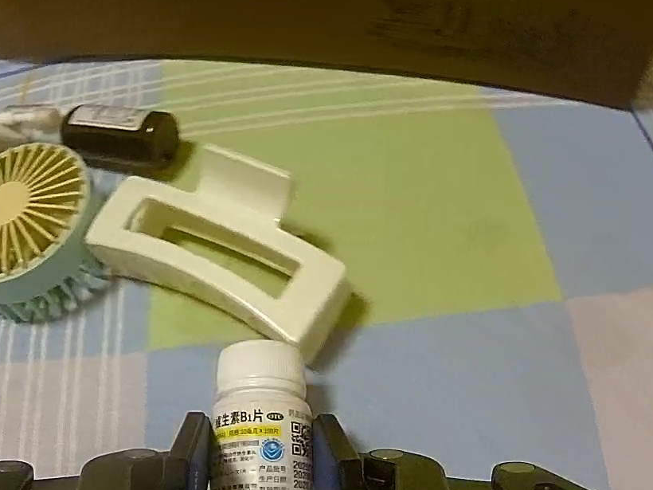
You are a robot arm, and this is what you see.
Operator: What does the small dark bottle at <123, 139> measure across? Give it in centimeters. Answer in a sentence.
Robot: The estimated width of the small dark bottle at <123, 139> is 2.6 centimeters.
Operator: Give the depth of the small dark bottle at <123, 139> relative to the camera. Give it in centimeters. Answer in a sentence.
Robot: The distance between the lens and the small dark bottle at <123, 139> is 22.7 centimeters.
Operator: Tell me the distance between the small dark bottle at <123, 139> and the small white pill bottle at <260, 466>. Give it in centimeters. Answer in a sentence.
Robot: The small dark bottle at <123, 139> and the small white pill bottle at <260, 466> sit about 14.9 centimeters from each other.
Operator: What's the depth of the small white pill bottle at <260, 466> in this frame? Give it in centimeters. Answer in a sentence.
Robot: The small white pill bottle at <260, 466> lies at roughly 12.8 centimeters from the camera.
